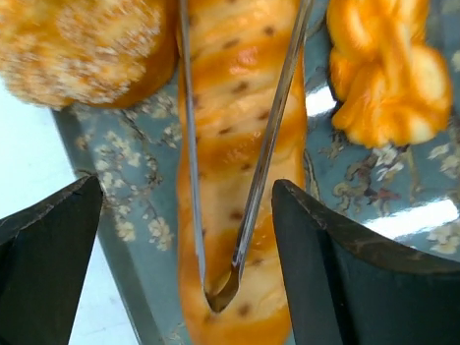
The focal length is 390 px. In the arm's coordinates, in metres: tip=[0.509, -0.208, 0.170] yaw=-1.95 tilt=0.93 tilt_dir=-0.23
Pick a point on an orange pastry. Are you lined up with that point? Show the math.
Orange pastry: at (78, 8)
Where the gripper would land if it went straight down: (219, 175)
Error right in the image ~ -0.093 m
Error up in the image ~ 0.109 m
Image right, in the arm's axes = (cos(yaw), sin(yaw)) = (cos(-1.95), sin(-1.95)) = (-0.370, -0.929)
Image up, in the arm's axes = (-sin(yaw), cos(yaw)) = (0.929, -0.370)
Move = error right * image right + error up * image up = -0.093 * (-0.370, -0.929) + 0.109 * (0.929, -0.370) = (0.136, 0.046) m
Goal = tip + move = (0.509, -0.208) + (0.136, 0.046) = (0.645, -0.162) m
Length of the move = sqrt(0.136**2 + 0.046**2) = 0.144 m
Lined up (within 0.02 m)? 0.144 >= 0.02, so no
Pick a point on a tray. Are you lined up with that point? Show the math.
Tray: at (442, 197)
Where the gripper would land if it went straight down: (219, 175)
Error right in the image ~ 0.142 m
Error up in the image ~ -0.016 m
Image right, in the arm's axes = (cos(yaw), sin(yaw)) = (cos(-1.95), sin(-1.95)) = (-0.370, -0.929)
Image up, in the arm's axes = (-sin(yaw), cos(yaw)) = (0.929, -0.370)
Move = error right * image right + error up * image up = 0.142 * (-0.370, -0.929) + (-0.016) * (0.929, -0.370) = (-0.067, -0.126) m
Goal = tip + move = (0.509, -0.208) + (-0.067, -0.126) = (0.442, -0.334) m
Length of the move = sqrt((-0.067)**2 + (-0.126)**2) = 0.143 m
Lined up (within 0.02 m)? 0.143 >= 0.02, so no
